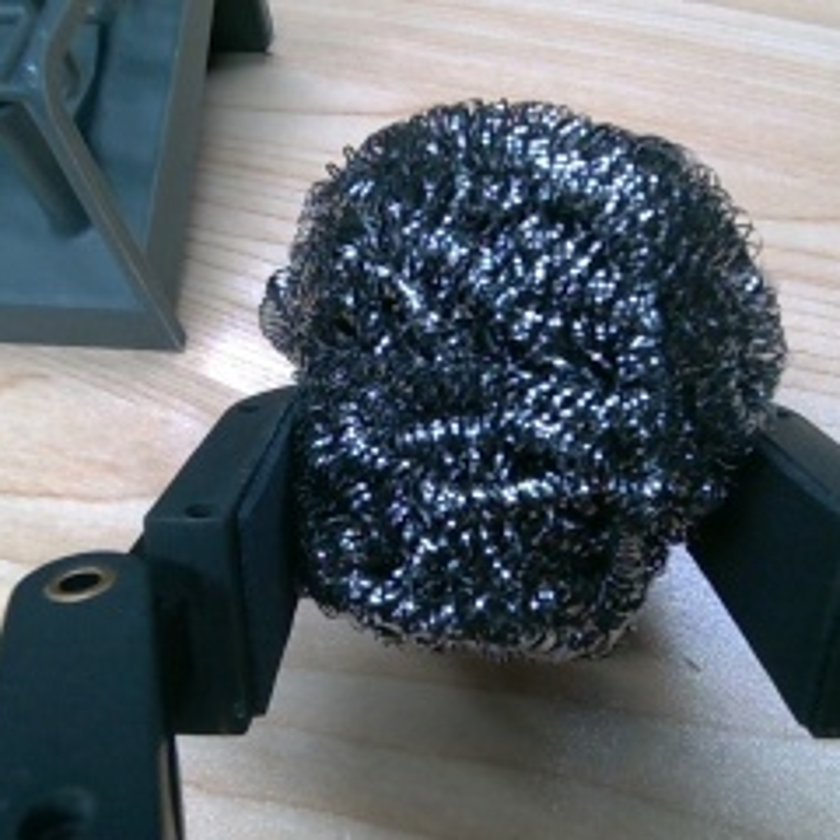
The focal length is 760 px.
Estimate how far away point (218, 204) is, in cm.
16.8
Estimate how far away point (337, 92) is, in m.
0.183
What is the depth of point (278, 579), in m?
0.082
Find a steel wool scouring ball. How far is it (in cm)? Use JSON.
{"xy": [519, 316], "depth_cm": 7.2}
